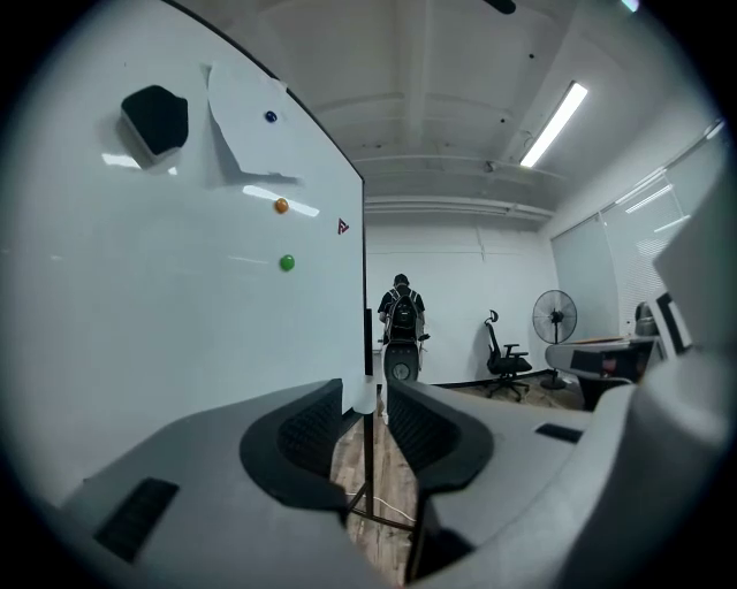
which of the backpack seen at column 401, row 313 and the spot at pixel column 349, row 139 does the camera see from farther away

the spot at pixel column 349, row 139

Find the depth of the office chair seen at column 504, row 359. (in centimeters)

around 199.7 centimeters

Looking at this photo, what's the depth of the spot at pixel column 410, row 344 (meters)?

around 1.581 meters

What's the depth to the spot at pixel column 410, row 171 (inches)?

around 102.3 inches

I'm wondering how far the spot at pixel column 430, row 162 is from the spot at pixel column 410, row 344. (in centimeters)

around 282.0 centimeters

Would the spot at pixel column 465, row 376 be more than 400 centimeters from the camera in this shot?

no

